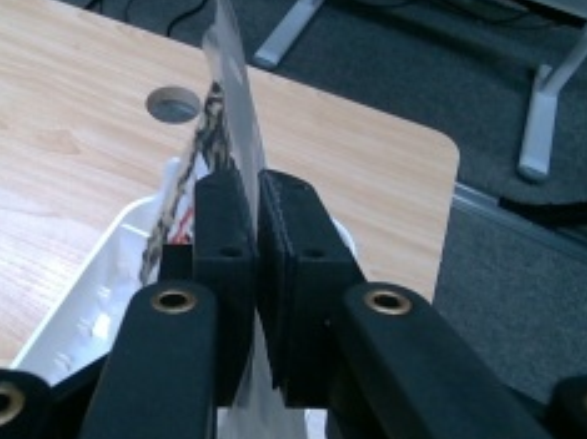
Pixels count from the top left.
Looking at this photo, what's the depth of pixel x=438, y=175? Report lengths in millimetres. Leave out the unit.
485
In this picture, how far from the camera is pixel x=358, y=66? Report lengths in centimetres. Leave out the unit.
153.9
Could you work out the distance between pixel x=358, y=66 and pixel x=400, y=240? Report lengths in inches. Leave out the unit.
46.9
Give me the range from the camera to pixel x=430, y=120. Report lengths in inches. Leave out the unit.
57.7
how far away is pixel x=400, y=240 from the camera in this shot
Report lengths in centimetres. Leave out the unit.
43.6
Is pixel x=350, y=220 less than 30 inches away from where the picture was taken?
yes
